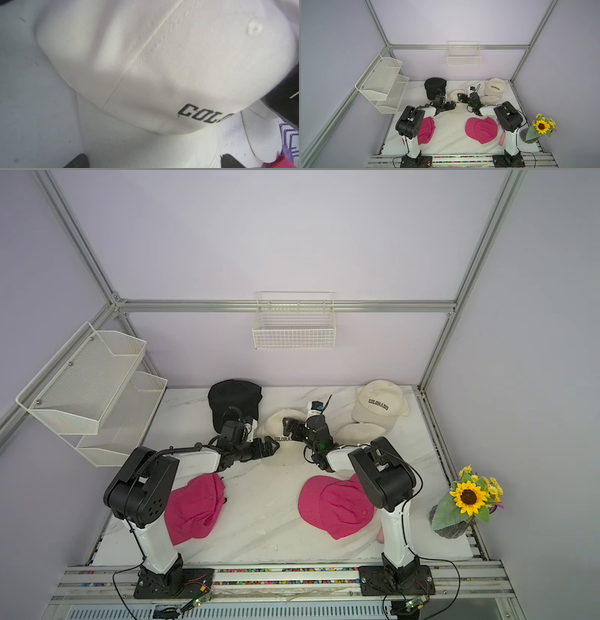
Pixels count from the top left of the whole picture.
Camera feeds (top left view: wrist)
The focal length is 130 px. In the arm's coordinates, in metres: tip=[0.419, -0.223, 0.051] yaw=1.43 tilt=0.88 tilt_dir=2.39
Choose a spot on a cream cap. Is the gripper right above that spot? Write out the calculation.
Cream cap: pixel (154, 50)
Spot straight below the gripper: (136, 153)
Offset right in the image ≈ -0.022 m (measured parallel to the ground, though from here the point appears right of the landing spot)
Offset up in the image ≈ 0.062 m
Image right, in the arm's axes = (cos(yaw), sin(yaw)) = (cos(1.43), sin(1.43)) = (0.140, 0.990)
Image up, in the arm's axes = (-sin(yaw), cos(yaw)) = (-0.990, 0.140)
Move = offset right * image right + offset up * image up = -0.022 * (0.140, 0.990) + 0.062 * (-0.990, 0.140) = (-0.064, -0.013) m
New position = tip + move = (0.419, -0.223) + (-0.064, -0.013) = (0.355, -0.236) m
Length of the move = sqrt((-0.064)^2 + (-0.013)^2) = 0.065 m
Lined up (within 0.02 m)? 0.065 >= 0.02, so no
